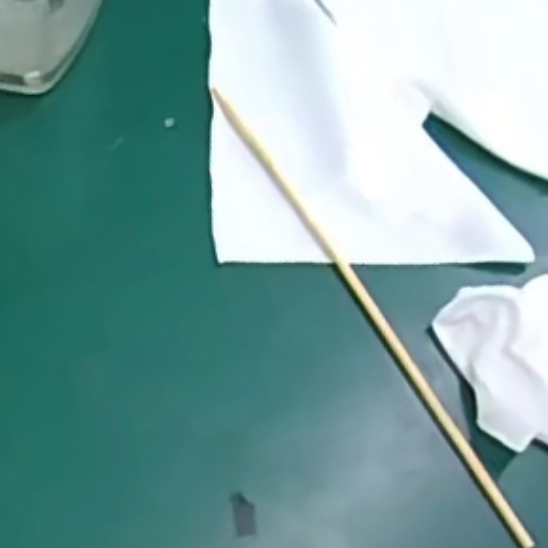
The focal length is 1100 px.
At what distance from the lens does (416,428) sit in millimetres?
274

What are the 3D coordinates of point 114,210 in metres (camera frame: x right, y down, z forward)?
(-0.042, -0.017, 0.289)

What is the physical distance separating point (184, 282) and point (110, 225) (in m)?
0.025

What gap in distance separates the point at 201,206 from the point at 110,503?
0.277ft

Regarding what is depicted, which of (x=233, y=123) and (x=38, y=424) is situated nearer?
(x=38, y=424)

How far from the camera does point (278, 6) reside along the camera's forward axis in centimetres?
32.6

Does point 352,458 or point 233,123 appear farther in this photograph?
point 233,123

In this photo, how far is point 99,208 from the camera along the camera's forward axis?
0.289m

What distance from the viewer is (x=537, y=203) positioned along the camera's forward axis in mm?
311

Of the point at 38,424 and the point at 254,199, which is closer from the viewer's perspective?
the point at 38,424

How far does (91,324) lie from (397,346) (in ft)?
0.256

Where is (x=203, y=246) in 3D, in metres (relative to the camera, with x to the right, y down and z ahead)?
(-0.019, -0.007, 0.288)

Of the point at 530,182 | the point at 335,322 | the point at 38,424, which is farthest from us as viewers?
the point at 530,182

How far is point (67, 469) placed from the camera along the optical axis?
0.834 ft

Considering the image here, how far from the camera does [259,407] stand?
0.271m

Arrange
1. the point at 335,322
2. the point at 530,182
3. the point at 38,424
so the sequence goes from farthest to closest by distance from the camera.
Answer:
the point at 530,182 > the point at 335,322 > the point at 38,424

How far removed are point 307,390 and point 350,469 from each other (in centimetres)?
2.3

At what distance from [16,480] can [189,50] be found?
5.36 inches

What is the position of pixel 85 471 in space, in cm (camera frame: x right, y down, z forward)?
(-4.4, 4.6, 25.5)

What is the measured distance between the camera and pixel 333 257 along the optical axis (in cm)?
29.1

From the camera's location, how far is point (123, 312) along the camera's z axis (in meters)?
0.276

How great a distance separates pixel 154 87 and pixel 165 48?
15mm

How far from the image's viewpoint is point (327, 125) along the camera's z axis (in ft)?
1.008
